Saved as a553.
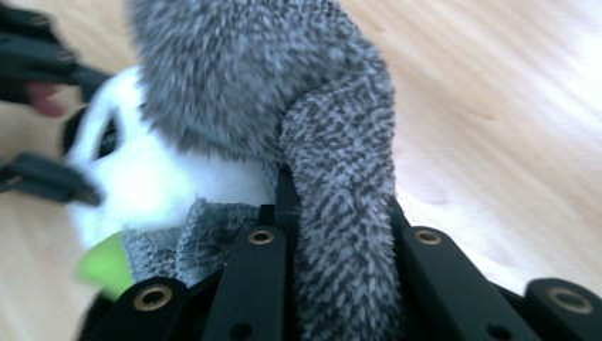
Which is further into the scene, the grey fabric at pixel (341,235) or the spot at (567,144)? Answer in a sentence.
Seen from the camera, of the grey fabric at pixel (341,235) and the spot at (567,144) the further one is the spot at (567,144).
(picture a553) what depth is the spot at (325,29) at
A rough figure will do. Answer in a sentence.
The range from the camera to the spot at (325,29) is 9 cm.
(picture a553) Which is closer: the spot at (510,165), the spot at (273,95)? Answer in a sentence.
When the spot at (510,165) and the spot at (273,95) are compared by distance to the camera, the closer is the spot at (273,95).
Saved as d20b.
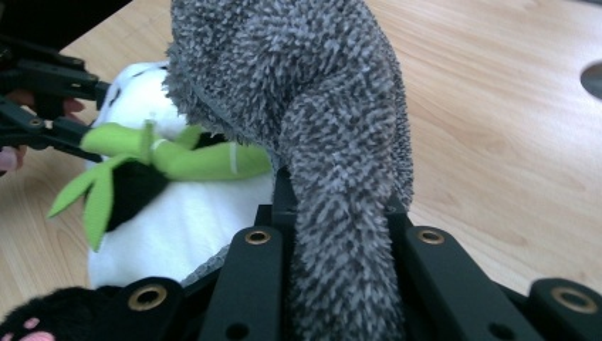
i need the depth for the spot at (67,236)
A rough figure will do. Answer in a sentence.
The z-distance from the camera to the spot at (67,236) is 27 cm.
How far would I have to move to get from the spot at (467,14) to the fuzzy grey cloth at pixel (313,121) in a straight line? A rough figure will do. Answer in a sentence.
Measured in 3D, the distance from the spot at (467,14) to the fuzzy grey cloth at pixel (313,121) is 32 cm.
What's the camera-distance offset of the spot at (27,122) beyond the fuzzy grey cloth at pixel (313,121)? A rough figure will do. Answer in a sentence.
The camera's distance to the spot at (27,122) is greater than its distance to the fuzzy grey cloth at pixel (313,121) by 12 cm.
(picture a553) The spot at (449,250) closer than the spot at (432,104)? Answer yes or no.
yes
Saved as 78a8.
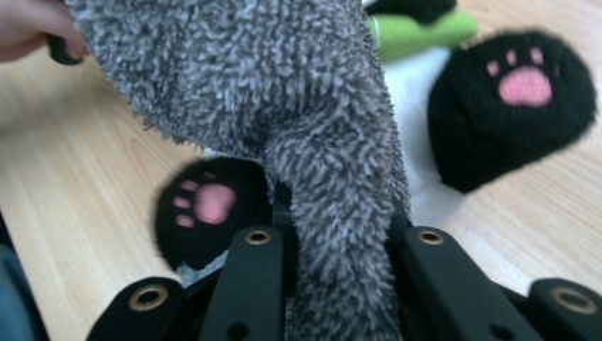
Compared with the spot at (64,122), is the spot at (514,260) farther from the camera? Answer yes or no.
no
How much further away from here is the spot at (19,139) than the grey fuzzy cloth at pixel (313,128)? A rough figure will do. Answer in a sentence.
Subtracting the depth of the grey fuzzy cloth at pixel (313,128) from that of the spot at (19,139) gives 22 cm.
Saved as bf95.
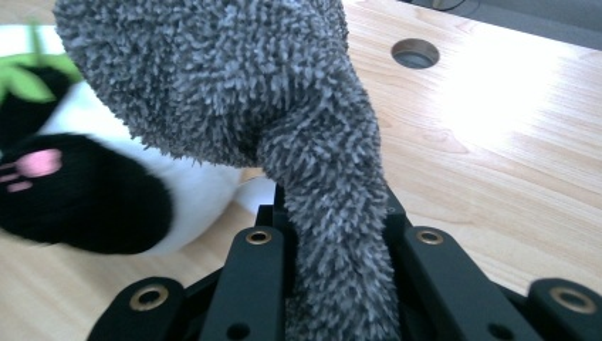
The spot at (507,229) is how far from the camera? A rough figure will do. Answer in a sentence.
From the viewpoint of this photo, the spot at (507,229) is 22 cm away.
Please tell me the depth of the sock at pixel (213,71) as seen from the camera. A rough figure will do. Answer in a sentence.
The sock at pixel (213,71) has a depth from the camera of 7 cm.
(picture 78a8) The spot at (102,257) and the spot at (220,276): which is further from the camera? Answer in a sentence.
Looking at the spot at (102,257) and the spot at (220,276), the one further back is the spot at (102,257).
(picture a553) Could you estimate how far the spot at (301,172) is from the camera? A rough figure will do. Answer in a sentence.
The camera sees the spot at (301,172) at a depth of 8 cm.
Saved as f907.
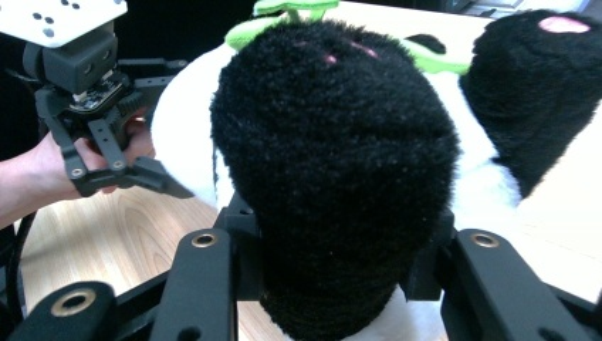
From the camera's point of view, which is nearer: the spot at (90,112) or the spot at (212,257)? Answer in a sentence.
Of the two, the spot at (90,112) and the spot at (212,257), the one nearest the camera is the spot at (212,257).
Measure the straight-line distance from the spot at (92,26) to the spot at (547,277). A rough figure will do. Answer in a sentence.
The actual distance between the spot at (92,26) and the spot at (547,277) is close to 33 cm.
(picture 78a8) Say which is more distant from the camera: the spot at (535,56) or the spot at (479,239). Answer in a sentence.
Between the spot at (535,56) and the spot at (479,239), the greater distance from the camera belongs to the spot at (479,239).
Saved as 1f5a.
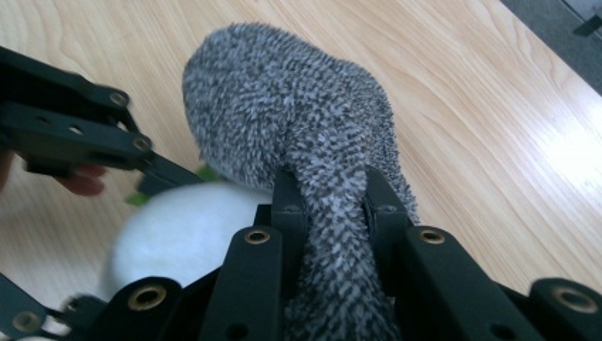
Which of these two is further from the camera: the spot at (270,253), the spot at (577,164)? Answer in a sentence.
Looking at the spot at (270,253) and the spot at (577,164), the one further back is the spot at (577,164).
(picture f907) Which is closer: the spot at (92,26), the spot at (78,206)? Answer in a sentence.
Comparing the spot at (92,26) with the spot at (78,206), the nearer to the camera is the spot at (92,26).
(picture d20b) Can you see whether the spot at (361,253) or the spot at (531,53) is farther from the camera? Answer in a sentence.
Of the two, the spot at (361,253) and the spot at (531,53), the farther is the spot at (531,53).
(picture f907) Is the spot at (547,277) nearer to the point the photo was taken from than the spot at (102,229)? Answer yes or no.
yes
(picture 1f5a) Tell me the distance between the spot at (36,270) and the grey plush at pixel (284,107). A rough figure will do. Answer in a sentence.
The spot at (36,270) and the grey plush at pixel (284,107) are 21 cm apart.
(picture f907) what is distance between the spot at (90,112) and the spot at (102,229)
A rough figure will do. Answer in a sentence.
A string stretched from the spot at (90,112) to the spot at (102,229) would measure 19 cm.
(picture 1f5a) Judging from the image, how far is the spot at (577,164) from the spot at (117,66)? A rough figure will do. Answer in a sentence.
The Euclidean distance from the spot at (577,164) to the spot at (117,66) measures 37 cm.
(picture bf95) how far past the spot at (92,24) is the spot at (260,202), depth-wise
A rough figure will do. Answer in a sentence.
Relative to the camera, the spot at (260,202) is deeper than the spot at (92,24) by 17 cm.
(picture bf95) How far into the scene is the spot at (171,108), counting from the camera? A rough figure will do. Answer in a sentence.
The spot at (171,108) appears at a camera distance of 7 cm.
